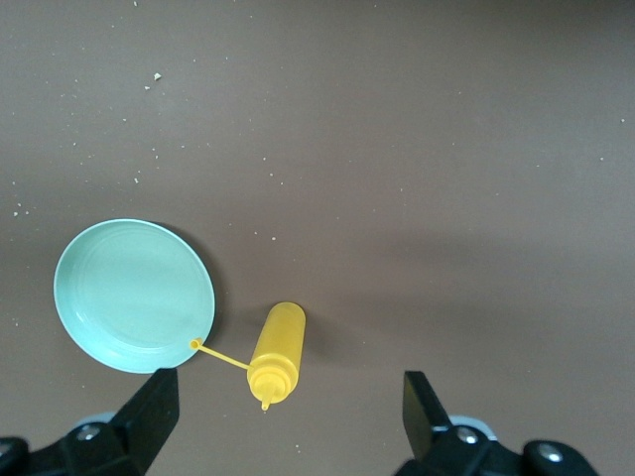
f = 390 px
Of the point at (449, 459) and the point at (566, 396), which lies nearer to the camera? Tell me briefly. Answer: The point at (449, 459) is nearer.
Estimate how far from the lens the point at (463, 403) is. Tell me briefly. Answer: 0.506m or so.
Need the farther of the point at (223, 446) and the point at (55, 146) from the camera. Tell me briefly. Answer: Farther: the point at (223, 446)
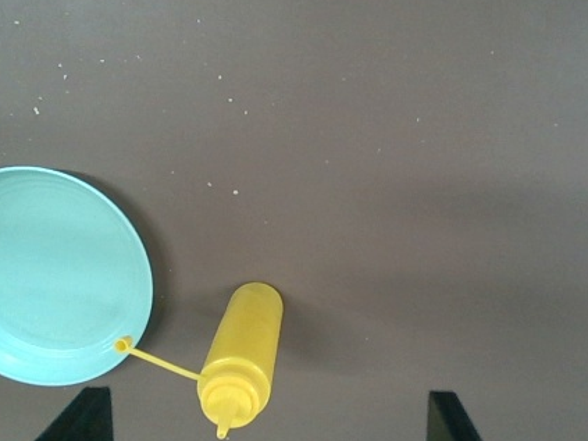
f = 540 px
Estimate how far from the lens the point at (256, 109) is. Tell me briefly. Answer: 0.442m or so.
